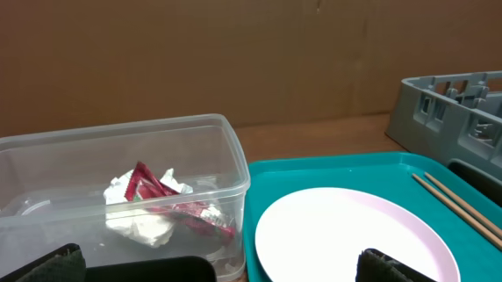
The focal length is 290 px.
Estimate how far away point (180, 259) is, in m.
0.26
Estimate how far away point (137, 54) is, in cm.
54.0
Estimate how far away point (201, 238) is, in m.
0.27
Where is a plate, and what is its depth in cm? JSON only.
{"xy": [323, 223], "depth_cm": 33.5}
